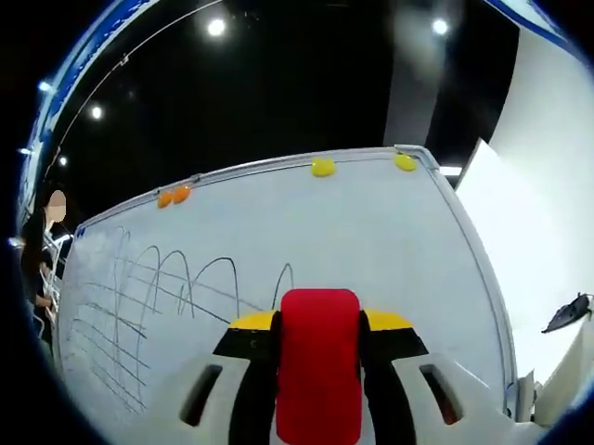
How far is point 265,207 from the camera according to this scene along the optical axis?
19.4 centimetres

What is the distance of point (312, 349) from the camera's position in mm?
89

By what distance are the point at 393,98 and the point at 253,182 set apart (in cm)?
170.2

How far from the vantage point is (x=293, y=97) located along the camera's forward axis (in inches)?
43.43

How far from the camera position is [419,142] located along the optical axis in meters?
1.633

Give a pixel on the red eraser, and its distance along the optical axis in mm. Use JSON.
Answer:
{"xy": [318, 361], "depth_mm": 85}

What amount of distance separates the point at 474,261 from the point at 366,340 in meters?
0.141

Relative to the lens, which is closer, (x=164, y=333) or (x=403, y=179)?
(x=164, y=333)

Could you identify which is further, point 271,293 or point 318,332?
point 271,293

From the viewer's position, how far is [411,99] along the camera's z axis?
1.324m

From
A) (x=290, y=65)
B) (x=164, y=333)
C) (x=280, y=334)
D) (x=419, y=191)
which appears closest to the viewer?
(x=280, y=334)

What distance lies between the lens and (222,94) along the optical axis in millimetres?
929

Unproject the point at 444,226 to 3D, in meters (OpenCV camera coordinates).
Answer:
(0.126, 0.002, 0.162)

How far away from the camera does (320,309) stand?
10.3cm

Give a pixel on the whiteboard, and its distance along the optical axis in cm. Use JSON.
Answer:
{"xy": [371, 241], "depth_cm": 16.1}

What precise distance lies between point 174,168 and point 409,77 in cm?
204.8

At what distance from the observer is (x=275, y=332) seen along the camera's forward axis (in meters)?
0.088

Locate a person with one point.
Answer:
(43, 260)

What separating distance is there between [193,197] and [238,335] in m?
0.205

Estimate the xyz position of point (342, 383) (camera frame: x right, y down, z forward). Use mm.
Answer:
(14, 82, 76)
